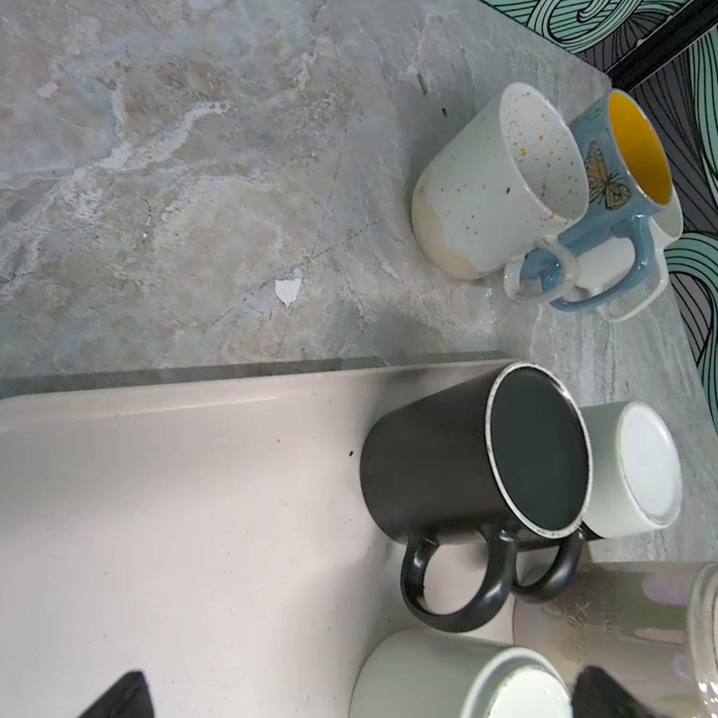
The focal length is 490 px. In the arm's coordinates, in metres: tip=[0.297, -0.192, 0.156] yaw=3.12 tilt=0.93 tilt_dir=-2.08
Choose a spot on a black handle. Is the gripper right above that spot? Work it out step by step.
Black handle: pixel (546, 588)
Going straight down, the gripper lands at: (172, 636)
Gap right in the picture ≈ 0.191 m
Gap up in the picture ≈ 0.018 m
Picture right, in the arm's axes = (cos(yaw), sin(yaw)) = (cos(3.12), sin(3.12)) = (-1.000, 0.022)
Picture up, in the arm's axes = (-sin(yaw), cos(yaw)) = (-0.022, -1.000)
Move = gap right × picture right + gap up × picture up = 0.191 × (-1.000, 0.022) + 0.018 × (-0.022, -1.000) = (-0.191, -0.014) m
Target = tip + move = (0.297, -0.192) + (-0.191, -0.014) = (0.106, -0.206) m
Length of the move = √((-0.191)² + (-0.014)²) = 0.192 m
Lined up (within 0.02 m)? 0.192 ≥ 0.02, so no
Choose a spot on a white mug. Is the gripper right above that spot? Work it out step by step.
White mug: pixel (498, 196)
Going straight down, the gripper lands at: (172, 636)
Gap right in the picture ≈ 0.147 m
Gap up in the picture ≈ 0.230 m
Picture right, in the arm's axes = (cos(yaw), sin(yaw)) = (cos(3.12), sin(3.12)) = (-1.000, 0.022)
Picture up, in the arm's axes = (-sin(yaw), cos(yaw)) = (-0.022, -1.000)
Move = gap right × picture right + gap up × picture up = 0.147 × (-1.000, 0.022) + 0.230 × (-0.022, -1.000) = (-0.152, -0.227) m
Target = tip + move = (0.297, -0.192) + (-0.152, -0.227) = (0.145, -0.419) m
Length of the move = √((-0.152)² + (-0.227)²) = 0.273 m
Lined up (within 0.02 m)? 0.273 ≥ 0.02, so no
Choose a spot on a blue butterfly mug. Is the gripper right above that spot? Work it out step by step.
Blue butterfly mug: pixel (624, 211)
Going straight down, the gripper lands at: (172, 636)
Gap right in the picture ≈ 0.255 m
Gap up in the picture ≈ 0.253 m
Picture right, in the arm's axes = (cos(yaw), sin(yaw)) = (cos(3.12), sin(3.12)) = (-1.000, 0.022)
Picture up, in the arm's axes = (-sin(yaw), cos(yaw)) = (-0.022, -1.000)
Move = gap right × picture right + gap up × picture up = 0.255 × (-1.000, 0.022) + 0.253 × (-0.022, -1.000) = (-0.261, -0.247) m
Target = tip + move = (0.297, -0.192) + (-0.261, -0.247) = (0.036, -0.439) m
Length of the move = √((-0.261)² + (-0.247)²) = 0.359 m
Lined up (within 0.02 m)? 0.359 ≥ 0.02, so no
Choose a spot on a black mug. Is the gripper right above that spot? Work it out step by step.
Black mug: pixel (474, 461)
Going straight down, the gripper lands at: (172, 636)
Gap right in the picture ≈ 0.099 m
Gap up in the picture ≈ 0.067 m
Picture right, in the arm's axes = (cos(yaw), sin(yaw)) = (cos(3.12), sin(3.12)) = (-1.000, 0.022)
Picture up, in the arm's axes = (-sin(yaw), cos(yaw)) = (-0.022, -1.000)
Move = gap right × picture right + gap up × picture up = 0.099 × (-1.000, 0.022) + 0.067 × (-0.022, -1.000) = (-0.100, -0.065) m
Target = tip + move = (0.297, -0.192) + (-0.100, -0.065) = (0.197, -0.257) m
Length of the move = √((-0.100)² + (-0.065)²) = 0.119 m
Lined up (within 0.02 m)? 0.119 ≥ 0.02, so no
